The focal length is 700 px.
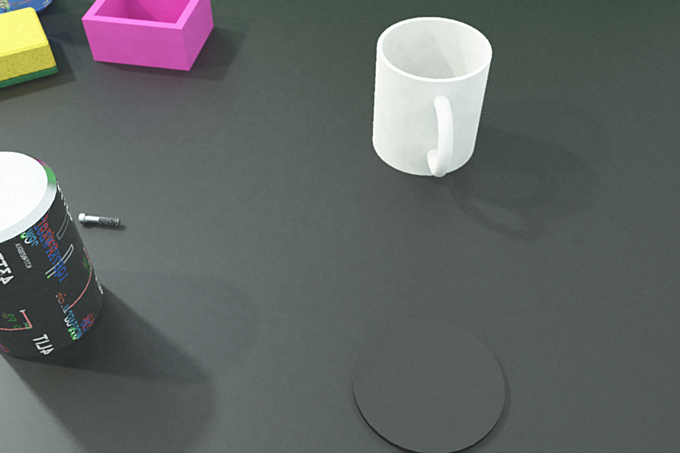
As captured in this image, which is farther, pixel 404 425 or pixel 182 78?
pixel 182 78

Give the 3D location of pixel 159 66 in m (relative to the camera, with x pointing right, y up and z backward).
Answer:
(-0.166, 0.148, -0.641)

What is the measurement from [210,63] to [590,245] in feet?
1.22

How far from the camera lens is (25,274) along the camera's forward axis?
0.38m

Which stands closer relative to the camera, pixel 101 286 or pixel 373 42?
pixel 101 286

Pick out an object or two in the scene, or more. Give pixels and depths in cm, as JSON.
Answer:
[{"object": "bolt", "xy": [98, 219], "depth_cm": 50.4}, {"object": "tray", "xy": [149, 35], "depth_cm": 61.8}]

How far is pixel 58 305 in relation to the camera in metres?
0.41

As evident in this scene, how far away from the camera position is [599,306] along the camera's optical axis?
46.0 cm

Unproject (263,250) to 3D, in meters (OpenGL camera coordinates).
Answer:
(-0.054, -0.017, -0.492)

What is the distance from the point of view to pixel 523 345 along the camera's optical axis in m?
0.44

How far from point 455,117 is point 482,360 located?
0.18m

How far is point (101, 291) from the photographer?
459 millimetres

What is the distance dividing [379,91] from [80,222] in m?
0.24

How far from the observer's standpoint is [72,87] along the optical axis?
62.1cm

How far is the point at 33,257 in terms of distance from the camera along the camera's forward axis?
37.6cm

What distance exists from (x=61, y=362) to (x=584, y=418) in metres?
0.32

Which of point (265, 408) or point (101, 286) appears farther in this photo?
point (101, 286)

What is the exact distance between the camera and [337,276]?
47.7cm
